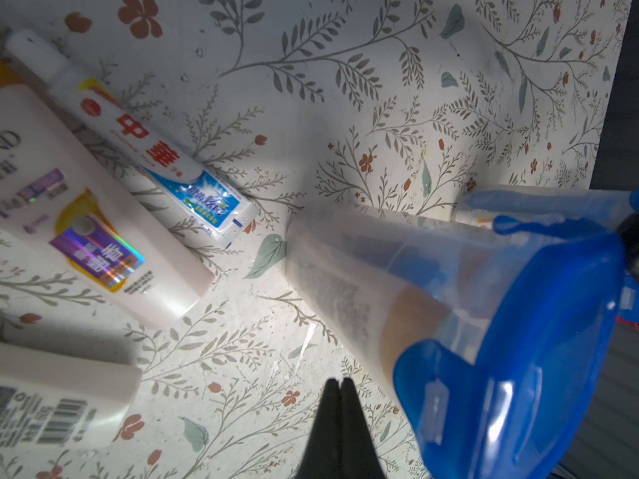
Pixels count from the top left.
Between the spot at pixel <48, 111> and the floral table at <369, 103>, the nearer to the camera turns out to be the spot at pixel <48, 111>.
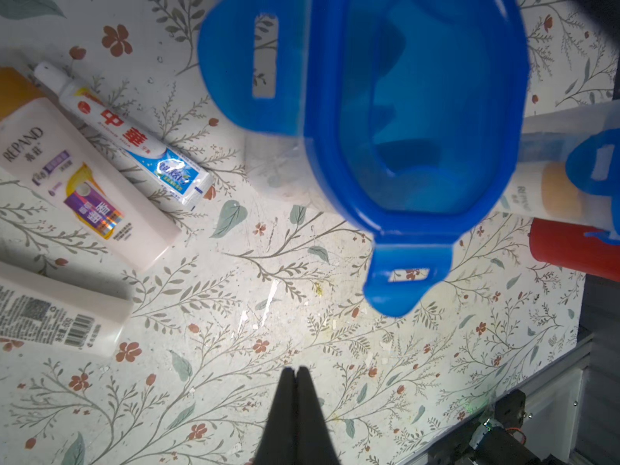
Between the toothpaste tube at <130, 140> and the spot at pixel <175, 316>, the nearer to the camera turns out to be the toothpaste tube at <130, 140>.
